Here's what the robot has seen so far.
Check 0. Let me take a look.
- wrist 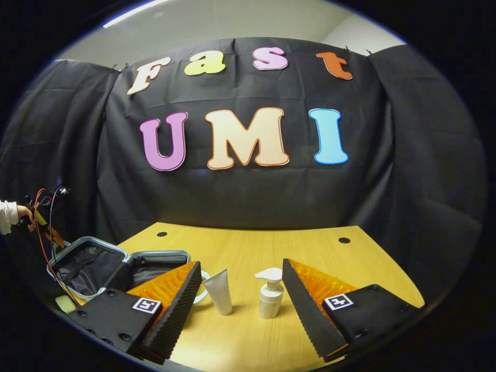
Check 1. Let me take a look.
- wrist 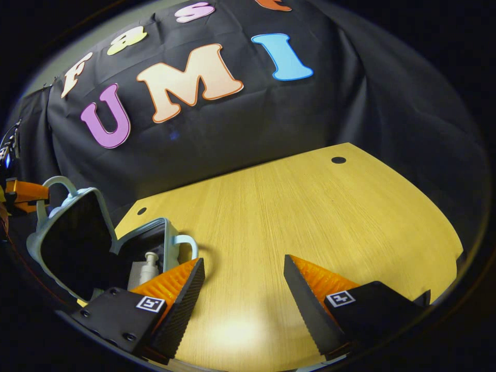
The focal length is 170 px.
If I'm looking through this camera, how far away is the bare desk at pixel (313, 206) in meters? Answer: ~0.400 metres
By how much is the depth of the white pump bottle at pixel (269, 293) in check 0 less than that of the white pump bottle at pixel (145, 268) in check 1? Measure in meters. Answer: 0.075 metres
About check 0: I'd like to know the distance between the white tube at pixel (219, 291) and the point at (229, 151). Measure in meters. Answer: ~0.620 metres
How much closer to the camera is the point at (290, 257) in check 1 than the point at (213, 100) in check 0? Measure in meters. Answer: 0.569 metres
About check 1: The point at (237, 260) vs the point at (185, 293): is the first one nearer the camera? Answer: no
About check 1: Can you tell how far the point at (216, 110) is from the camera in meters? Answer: ~0.554 metres
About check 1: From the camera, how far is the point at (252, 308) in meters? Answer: ~0.215 metres
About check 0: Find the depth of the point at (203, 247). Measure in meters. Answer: ~0.628 metres
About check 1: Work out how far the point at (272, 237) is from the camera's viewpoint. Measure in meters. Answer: ~0.359 metres
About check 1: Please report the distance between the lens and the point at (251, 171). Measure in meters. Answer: ~0.672 metres
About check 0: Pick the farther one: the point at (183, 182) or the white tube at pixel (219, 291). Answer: the point at (183, 182)
